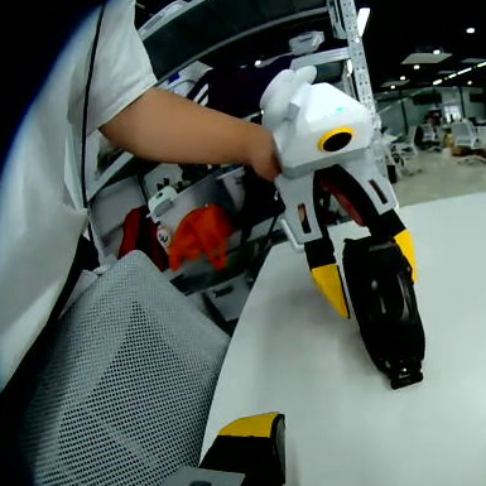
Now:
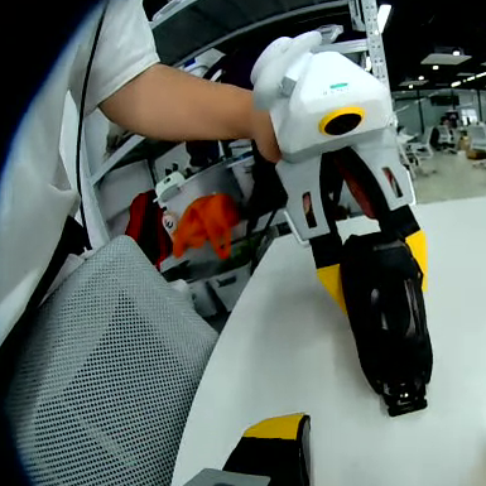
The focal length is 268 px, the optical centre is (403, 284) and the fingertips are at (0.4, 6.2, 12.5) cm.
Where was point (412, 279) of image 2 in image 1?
[403, 272]
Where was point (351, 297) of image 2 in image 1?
[353, 289]
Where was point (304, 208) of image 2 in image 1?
[300, 217]
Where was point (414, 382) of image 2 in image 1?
[411, 357]
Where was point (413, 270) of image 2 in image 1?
[403, 265]
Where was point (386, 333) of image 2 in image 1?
[384, 317]
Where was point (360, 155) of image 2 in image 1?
[348, 171]
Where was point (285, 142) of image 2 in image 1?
[289, 157]
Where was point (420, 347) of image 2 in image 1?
[414, 328]
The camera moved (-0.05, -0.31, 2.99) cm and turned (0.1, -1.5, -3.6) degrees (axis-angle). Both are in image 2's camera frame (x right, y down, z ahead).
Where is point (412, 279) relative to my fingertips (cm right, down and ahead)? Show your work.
In image 1: (403, 272)
Lens distortion: small
Corrected for the turn = (403, 272) rotated by (-0.1, 1.5, 3.6) degrees = (411, 273)
Parallax in y = 273 - 279 = -6 px, too small to triangulate
Depth by eye ≈ 15.1 cm
Right of the camera = (x - centre x) × depth / focal length = (412 - 403) × 15.1 / 268 = 0.5 cm
Down from the camera = (y - centre y) × depth / focal length = (279 - 284) × 15.1 / 268 = -0.3 cm
Offset = (right, down, depth) - fingertips = (0.5, -0.3, 15.1) - (0.4, 6.2, 12.5) = (0.1, -6.5, 2.6) cm
Would closing now pinch that exact spot? no
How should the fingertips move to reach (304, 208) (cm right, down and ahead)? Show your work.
In image 1: (300, 217)
Lens distortion: too large to triangulate
Depth by eye ≈ 18.0 cm
Right of the camera ≈ -7.2 cm
Down from the camera ≈ -5.5 cm
Offset = (right, down, depth) - fingertips = (-7.2, -5.5, 18.0) - (0.4, 6.2, 12.5) = (-7.6, -11.7, 5.5) cm
Would closing now pinch that exact spot? no
